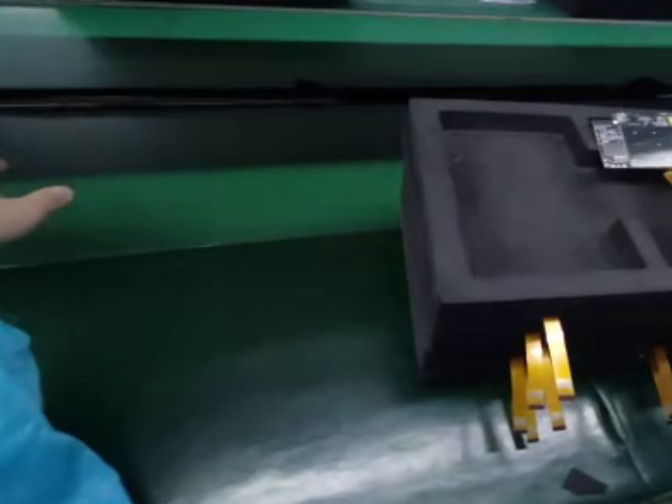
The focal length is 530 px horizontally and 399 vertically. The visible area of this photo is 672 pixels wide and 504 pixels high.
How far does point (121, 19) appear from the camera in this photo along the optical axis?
847 mm

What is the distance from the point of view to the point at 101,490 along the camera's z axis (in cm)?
36.2

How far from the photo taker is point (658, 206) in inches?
12.70

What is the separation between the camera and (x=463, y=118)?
37.9 cm

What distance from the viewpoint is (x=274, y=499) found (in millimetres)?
373

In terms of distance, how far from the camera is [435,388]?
0.418 meters

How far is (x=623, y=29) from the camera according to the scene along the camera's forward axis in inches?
33.52

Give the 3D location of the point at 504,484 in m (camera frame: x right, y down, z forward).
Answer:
(0.118, 0.214, 0.367)

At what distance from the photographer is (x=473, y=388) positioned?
421 mm

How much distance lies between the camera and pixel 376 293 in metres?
0.472
